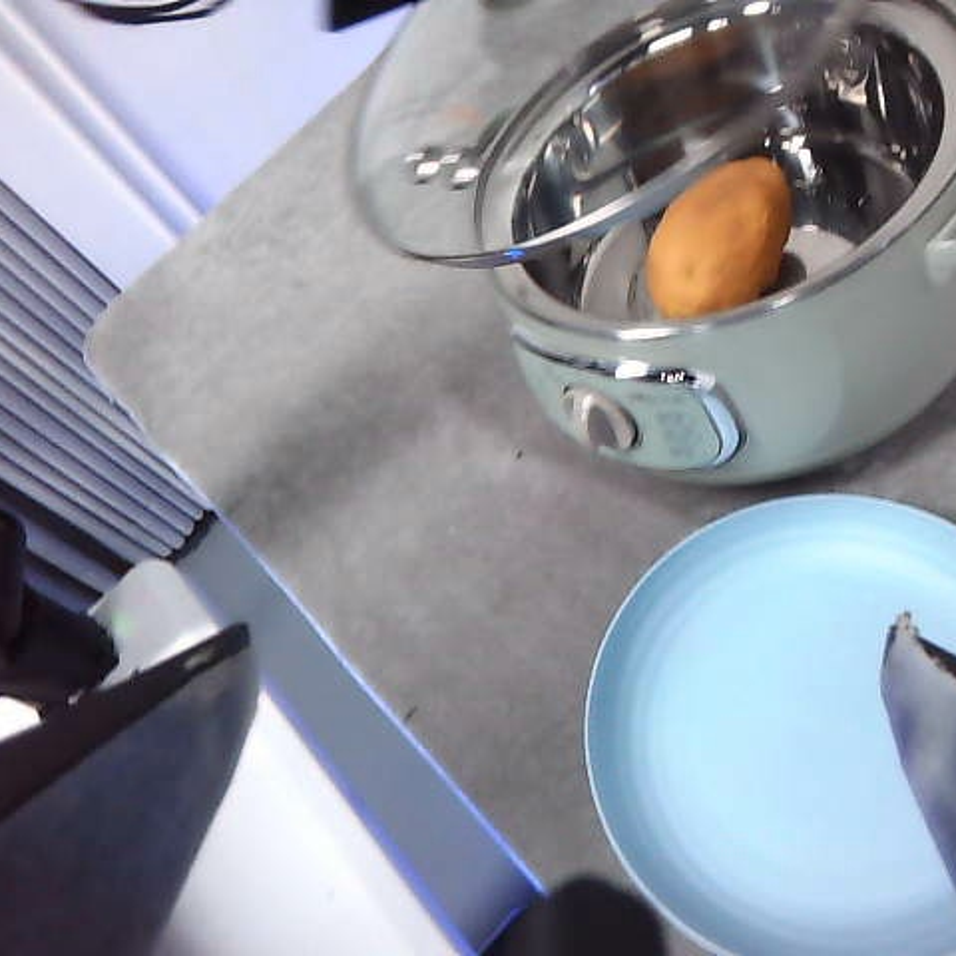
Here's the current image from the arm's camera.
The steamer and the raised lid: which one is closer to the gripper's fingertips? steamer
Horizontally in the frame, is the potato to the right or left of the hand? right
So the gripper's too far from the plate at column 833, row 719 — which way should it move in the image, up or down? down
With the plate at column 833, row 719 fixed, is moving the gripper to the right what it would take to align them? Write 1 for yes and 0 for no. 1
Will the fingertips go beyond the plate at column 833, row 719 if the gripper is pushed forward 0.42 m? Write 1 for yes and 0 for no. 1
To place the plate at column 833, row 719 at the potato, would a person move it down or up in the picture? up
